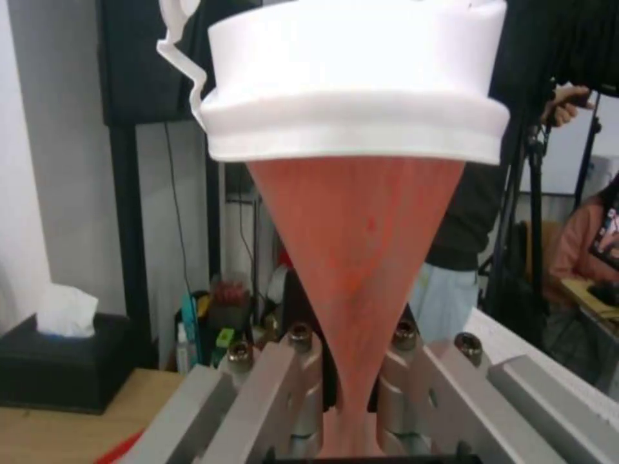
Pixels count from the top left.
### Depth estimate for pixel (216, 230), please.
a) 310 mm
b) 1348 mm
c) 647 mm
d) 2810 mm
b

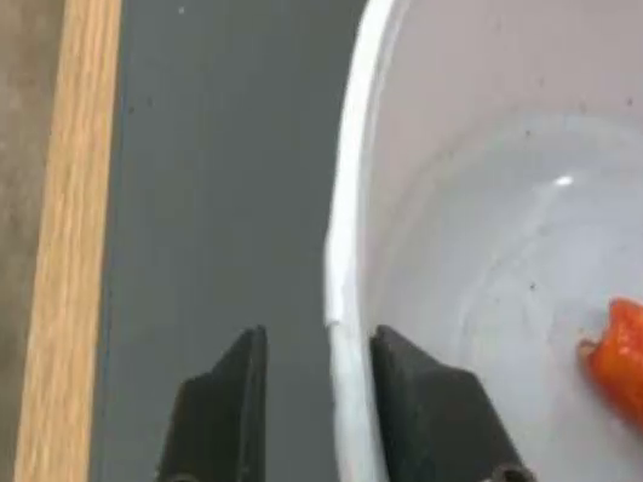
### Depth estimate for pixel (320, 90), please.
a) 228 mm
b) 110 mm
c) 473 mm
a

